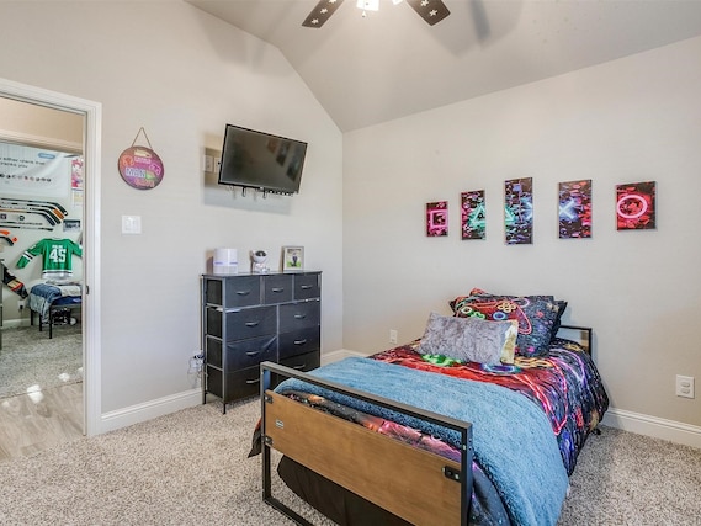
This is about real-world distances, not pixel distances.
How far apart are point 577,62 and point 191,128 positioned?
2.84m

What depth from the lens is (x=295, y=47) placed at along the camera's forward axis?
3442mm

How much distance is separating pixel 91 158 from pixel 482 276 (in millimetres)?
2982

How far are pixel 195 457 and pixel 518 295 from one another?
253 cm

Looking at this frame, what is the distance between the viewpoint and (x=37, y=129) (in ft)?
10.3

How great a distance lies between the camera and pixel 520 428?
148cm

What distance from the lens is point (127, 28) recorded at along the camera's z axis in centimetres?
257

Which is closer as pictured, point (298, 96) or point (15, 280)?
point (298, 96)

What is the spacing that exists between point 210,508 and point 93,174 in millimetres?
2085

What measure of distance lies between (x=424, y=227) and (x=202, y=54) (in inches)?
91.9

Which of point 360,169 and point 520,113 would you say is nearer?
point 520,113

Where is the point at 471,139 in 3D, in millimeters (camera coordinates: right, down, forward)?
(1025, -1048, 3283)

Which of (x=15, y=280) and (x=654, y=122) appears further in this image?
(x=15, y=280)

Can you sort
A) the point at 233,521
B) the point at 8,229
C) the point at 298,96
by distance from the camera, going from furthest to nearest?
1. the point at 8,229
2. the point at 298,96
3. the point at 233,521

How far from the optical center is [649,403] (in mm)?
2554

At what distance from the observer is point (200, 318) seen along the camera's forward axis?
3.01 meters

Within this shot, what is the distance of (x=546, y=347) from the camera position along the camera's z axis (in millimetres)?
2433

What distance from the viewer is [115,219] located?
8.32ft

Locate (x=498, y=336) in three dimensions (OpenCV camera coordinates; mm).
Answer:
(883, 443, 2310)

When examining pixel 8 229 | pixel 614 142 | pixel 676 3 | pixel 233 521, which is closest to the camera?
pixel 233 521

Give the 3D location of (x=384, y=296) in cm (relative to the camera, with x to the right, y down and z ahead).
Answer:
(34, 34, 387)

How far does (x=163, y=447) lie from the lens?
2.32 metres

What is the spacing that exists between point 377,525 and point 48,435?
7.61 feet
